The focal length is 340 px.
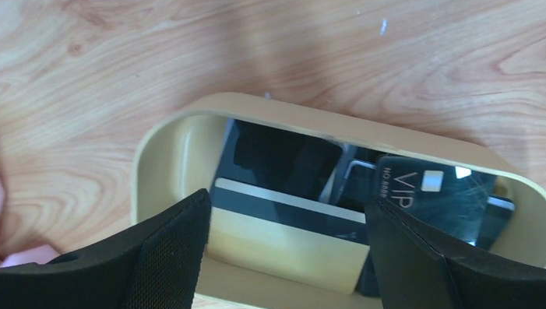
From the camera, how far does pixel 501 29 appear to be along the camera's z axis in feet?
0.480

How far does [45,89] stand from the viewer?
7.44 inches

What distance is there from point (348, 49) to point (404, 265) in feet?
0.342

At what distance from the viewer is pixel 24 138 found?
0.203m

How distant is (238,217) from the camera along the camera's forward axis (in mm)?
184

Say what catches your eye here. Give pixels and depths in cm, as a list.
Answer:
- oval tan dish [157, 156]: 16.5 cm

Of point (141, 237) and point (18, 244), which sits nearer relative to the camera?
point (141, 237)

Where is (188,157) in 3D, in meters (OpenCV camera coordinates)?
(-0.047, 0.002, 0.193)

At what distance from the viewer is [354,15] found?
153 mm

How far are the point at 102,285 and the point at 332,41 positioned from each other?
0.448ft

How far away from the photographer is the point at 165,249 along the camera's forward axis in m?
0.096

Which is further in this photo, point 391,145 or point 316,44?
point 316,44

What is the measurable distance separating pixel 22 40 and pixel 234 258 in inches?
6.36

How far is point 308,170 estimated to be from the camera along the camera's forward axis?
0.166 m

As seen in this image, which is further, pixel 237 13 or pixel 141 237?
pixel 237 13

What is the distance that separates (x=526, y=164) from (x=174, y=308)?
0.180 meters

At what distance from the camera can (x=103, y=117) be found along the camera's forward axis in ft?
0.625

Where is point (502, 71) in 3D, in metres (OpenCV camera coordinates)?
(0.109, -0.039, 0.153)
